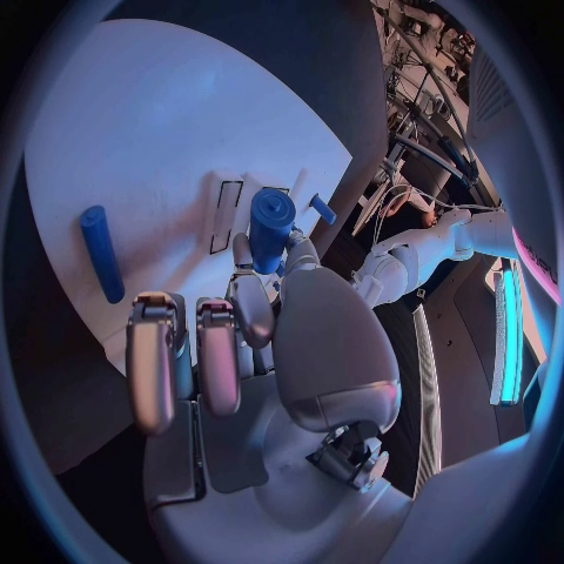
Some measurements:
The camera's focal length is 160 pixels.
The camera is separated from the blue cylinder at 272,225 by 9.8 centimeters.
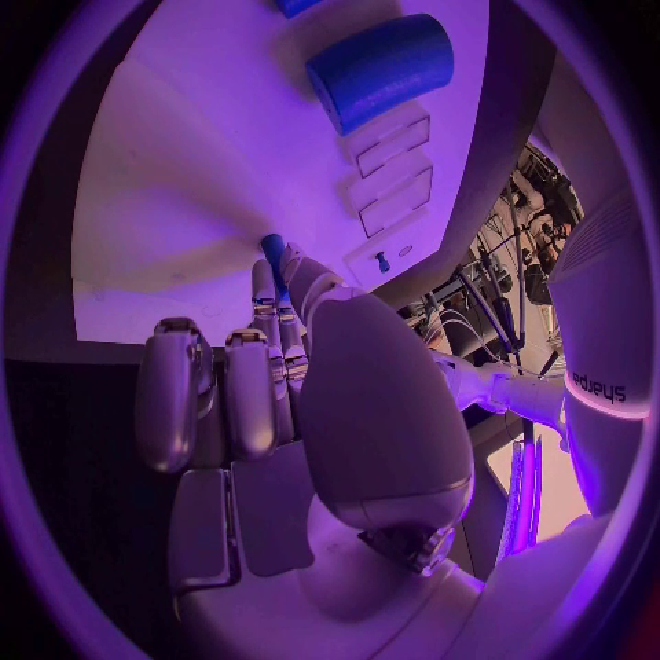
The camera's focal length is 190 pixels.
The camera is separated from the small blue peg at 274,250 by 12.6 centimeters.
